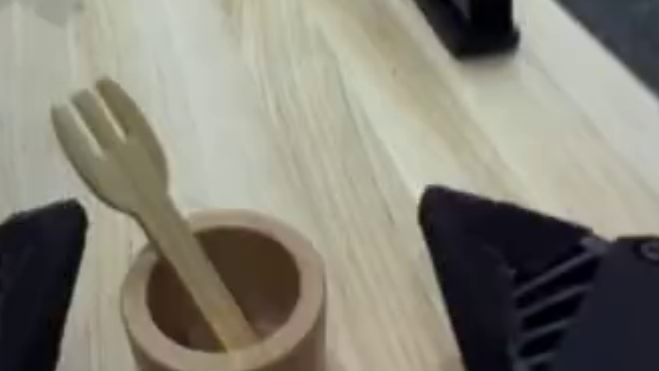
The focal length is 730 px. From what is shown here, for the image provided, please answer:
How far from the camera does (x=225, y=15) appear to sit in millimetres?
410

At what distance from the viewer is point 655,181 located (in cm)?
32.2

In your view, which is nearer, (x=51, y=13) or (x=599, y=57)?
(x=599, y=57)

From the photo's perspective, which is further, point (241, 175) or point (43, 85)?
point (43, 85)

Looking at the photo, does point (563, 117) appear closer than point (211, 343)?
No

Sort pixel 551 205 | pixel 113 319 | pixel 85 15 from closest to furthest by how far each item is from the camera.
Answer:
1. pixel 113 319
2. pixel 551 205
3. pixel 85 15

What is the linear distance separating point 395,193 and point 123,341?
126 mm

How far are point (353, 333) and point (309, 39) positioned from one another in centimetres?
18.5

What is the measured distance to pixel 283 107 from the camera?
1.160 ft

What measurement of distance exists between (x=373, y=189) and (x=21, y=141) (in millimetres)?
167

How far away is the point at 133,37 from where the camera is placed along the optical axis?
0.395 metres

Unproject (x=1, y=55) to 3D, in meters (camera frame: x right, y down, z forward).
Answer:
(-0.180, -0.071, 0.382)

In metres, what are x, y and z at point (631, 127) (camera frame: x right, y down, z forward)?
(0.135, -0.027, 0.346)

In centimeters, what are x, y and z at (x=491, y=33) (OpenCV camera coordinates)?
(8.1, -7.7, 37.6)

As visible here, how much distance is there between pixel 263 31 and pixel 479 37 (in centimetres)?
11.4

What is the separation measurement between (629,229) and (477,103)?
90 millimetres

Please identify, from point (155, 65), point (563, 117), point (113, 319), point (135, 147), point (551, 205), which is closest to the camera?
point (135, 147)

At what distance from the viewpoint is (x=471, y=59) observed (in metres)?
0.381

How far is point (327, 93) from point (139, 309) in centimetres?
18.6

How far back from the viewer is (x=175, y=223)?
212mm

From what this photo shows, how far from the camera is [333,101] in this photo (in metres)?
0.356

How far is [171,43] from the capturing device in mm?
390

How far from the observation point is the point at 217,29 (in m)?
0.400
